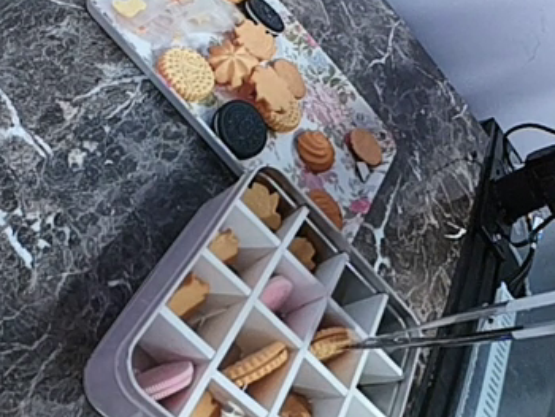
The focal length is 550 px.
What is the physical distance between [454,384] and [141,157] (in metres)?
0.36

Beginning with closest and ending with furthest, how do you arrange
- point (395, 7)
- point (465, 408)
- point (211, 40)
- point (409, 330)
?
point (409, 330) → point (211, 40) → point (465, 408) → point (395, 7)

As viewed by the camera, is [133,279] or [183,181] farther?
[183,181]

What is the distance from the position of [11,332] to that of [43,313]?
0.02 meters

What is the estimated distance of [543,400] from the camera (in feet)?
2.02

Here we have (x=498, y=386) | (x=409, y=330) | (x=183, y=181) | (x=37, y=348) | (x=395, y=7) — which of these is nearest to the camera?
(x=37, y=348)

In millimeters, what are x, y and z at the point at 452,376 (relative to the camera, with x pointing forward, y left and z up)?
(497, -173, -162)

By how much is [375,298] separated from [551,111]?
62.7 cm

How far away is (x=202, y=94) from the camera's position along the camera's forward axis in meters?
0.40

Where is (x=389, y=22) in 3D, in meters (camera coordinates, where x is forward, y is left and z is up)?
(0.741, -0.160, 0.266)

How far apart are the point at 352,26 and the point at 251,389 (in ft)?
1.64

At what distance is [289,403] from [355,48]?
1.490 ft

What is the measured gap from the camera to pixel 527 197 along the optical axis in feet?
2.22

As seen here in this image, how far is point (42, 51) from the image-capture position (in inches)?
13.25

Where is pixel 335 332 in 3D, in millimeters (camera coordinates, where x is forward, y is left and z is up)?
(347, -38, -80)

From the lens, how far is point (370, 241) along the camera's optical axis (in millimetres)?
492

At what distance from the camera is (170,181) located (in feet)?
1.21

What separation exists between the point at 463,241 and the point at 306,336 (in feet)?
1.20

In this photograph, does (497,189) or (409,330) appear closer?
(409,330)

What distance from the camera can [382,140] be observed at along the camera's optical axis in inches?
22.35

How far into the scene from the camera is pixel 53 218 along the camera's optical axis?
29.7 cm

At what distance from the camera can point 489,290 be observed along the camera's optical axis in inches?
24.40

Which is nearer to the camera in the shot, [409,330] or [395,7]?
[409,330]
